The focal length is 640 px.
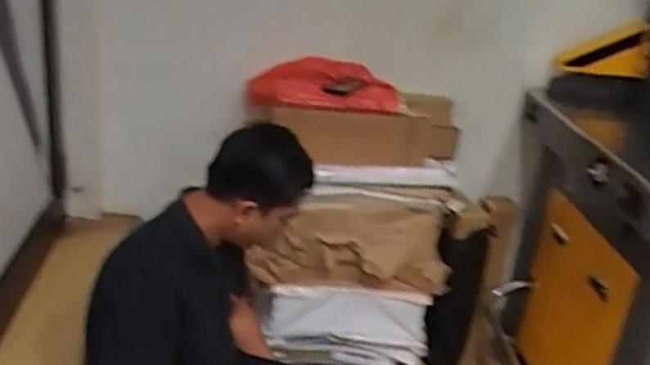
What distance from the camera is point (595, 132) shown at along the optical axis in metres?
2.129

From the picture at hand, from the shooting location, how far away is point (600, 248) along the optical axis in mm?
1880

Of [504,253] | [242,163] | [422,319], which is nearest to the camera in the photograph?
[242,163]

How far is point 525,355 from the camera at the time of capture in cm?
221.0

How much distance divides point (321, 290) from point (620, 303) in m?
0.927

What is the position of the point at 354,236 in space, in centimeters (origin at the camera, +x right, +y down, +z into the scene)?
(7.9, 14.7, 173.5)

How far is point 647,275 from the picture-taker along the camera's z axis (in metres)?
1.461

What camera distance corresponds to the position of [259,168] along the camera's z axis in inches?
45.46

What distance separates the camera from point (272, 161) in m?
1.153

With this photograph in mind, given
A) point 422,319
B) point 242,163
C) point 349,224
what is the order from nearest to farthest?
1. point 242,163
2. point 349,224
3. point 422,319

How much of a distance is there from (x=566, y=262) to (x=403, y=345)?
0.560 m

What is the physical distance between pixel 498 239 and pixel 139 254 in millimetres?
1267

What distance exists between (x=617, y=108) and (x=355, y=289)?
1048 mm

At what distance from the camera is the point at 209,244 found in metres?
1.227

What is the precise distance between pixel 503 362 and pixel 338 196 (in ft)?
3.011

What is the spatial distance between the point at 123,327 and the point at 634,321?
1.116 m

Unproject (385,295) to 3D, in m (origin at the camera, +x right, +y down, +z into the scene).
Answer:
(0.173, 0.324, 1.847)

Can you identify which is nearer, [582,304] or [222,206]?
[222,206]

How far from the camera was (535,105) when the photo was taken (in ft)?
6.179

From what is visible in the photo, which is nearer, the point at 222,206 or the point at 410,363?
the point at 222,206

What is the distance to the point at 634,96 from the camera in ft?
6.707

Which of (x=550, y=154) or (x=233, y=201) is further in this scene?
(x=550, y=154)

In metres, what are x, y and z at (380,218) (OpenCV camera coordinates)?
(0.150, 0.097, 1.738)
